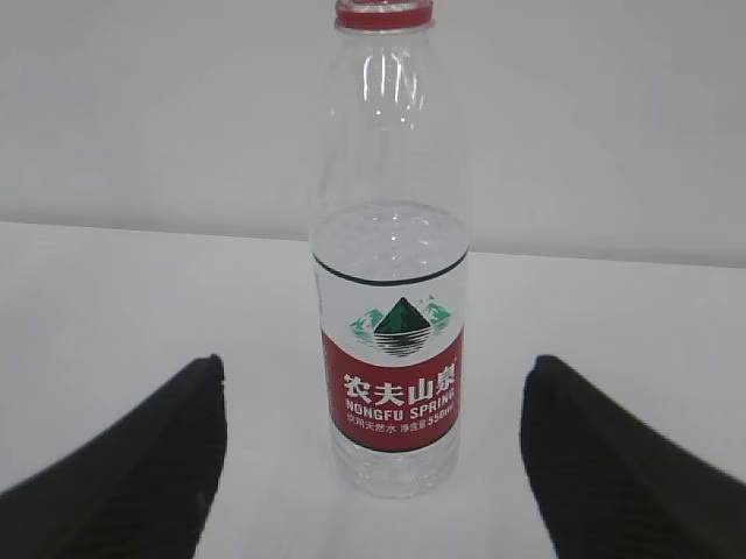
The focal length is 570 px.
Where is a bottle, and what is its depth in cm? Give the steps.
Location: (392, 200)
Edge pixels: (311, 245), (467, 250)
Span in pixels = sqrt((467 - 311)^2 + (250 - 245)^2) = 156 px
Real span: about 5.9 cm
Depth = focal length * real span / span in pixels = 570 * 5.9 / 156 = 21.6 cm
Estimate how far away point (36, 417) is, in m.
0.327
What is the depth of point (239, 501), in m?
0.274
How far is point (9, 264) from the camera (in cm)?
47.0
